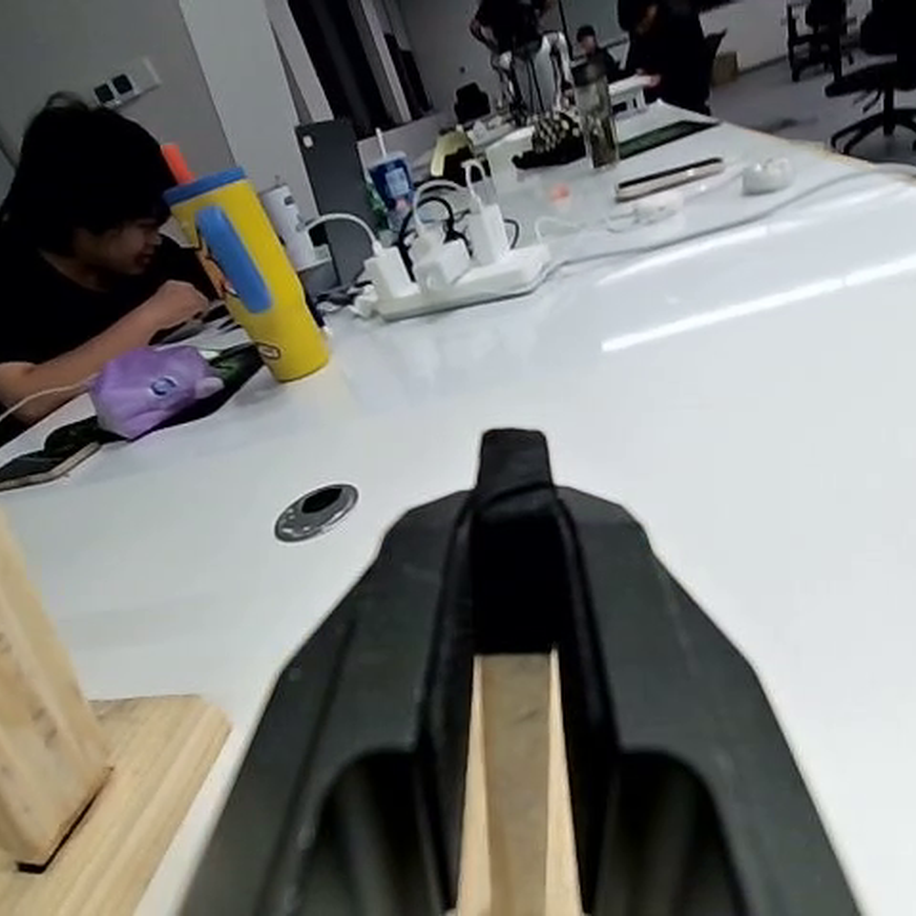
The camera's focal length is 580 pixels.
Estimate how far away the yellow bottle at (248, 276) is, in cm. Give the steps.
Real size ~ 7.2 cm
Endpoints: (222, 291), (285, 258)
Size in the image = sqrt((285 - 222)**2 + (291 - 258)**2) = 71 px
Depth = focal length * real size / size in the image = 580 * 7.2 / 71 = 58.8 cm
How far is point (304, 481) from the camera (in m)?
0.403
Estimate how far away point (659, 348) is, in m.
0.415
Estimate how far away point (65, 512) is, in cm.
48.1
